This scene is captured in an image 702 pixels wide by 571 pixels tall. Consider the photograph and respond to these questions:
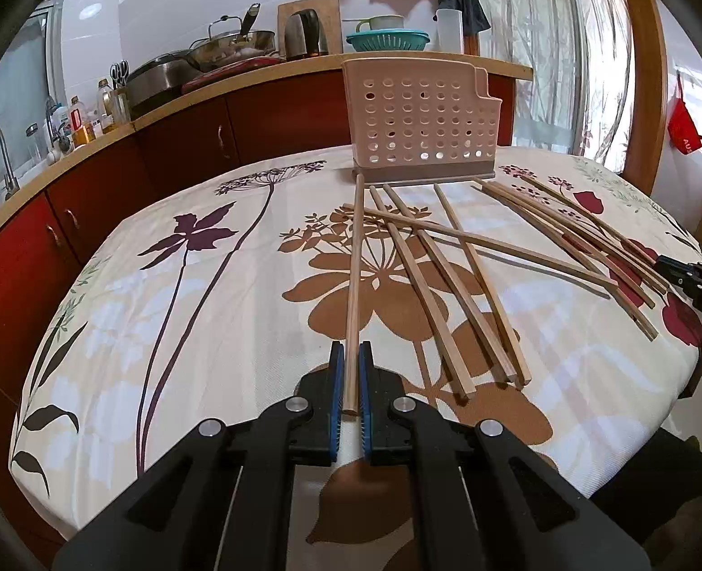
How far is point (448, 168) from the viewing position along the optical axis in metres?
0.29

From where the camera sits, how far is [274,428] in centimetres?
6.6

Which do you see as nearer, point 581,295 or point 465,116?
point 581,295

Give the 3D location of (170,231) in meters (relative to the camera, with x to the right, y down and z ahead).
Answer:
(-0.220, -0.066, 0.285)

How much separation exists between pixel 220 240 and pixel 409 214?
7.08 inches

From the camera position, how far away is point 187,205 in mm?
338

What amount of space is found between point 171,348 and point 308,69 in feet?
2.06

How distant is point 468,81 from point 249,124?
0.57 meters

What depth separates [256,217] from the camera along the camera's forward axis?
271mm

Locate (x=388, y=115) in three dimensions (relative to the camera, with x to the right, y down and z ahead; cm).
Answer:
(3.7, -17.2, 24.3)

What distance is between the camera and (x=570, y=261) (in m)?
0.18

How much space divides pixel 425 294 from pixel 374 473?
0.343ft

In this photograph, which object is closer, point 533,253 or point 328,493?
point 328,493

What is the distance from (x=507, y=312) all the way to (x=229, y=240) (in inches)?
9.36

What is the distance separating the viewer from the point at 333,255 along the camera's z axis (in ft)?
0.69

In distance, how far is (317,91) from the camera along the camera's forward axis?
0.54 m

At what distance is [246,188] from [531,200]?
0.35 meters

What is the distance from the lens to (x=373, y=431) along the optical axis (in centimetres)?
6.9

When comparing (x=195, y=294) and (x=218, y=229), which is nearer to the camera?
(x=195, y=294)

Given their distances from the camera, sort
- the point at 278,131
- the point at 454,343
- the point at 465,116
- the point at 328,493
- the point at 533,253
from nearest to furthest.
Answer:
the point at 328,493 → the point at 454,343 → the point at 533,253 → the point at 465,116 → the point at 278,131

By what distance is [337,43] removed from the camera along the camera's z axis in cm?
76.3

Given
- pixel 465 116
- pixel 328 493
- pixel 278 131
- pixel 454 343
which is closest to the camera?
pixel 328 493

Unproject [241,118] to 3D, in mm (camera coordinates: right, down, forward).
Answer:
(-282, -427, 580)
